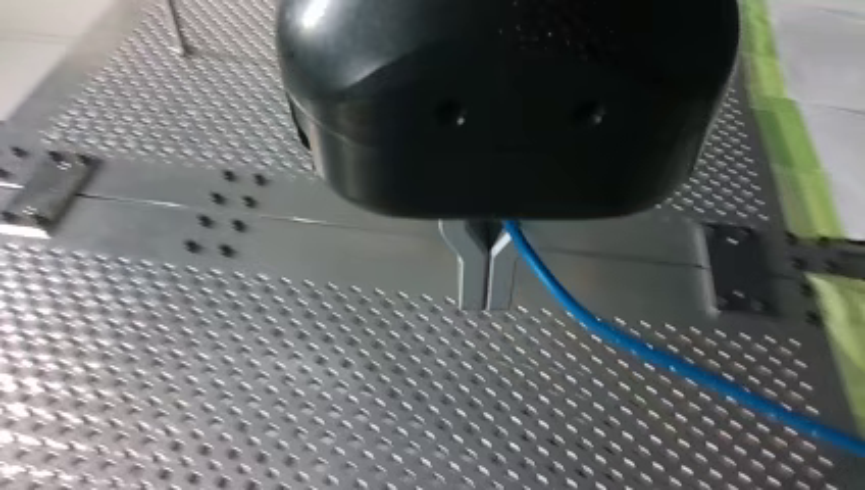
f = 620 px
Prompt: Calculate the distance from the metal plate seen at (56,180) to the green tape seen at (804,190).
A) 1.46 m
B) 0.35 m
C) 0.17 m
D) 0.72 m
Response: D

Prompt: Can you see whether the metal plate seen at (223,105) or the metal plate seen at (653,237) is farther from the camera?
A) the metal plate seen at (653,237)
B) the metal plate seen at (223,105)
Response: B

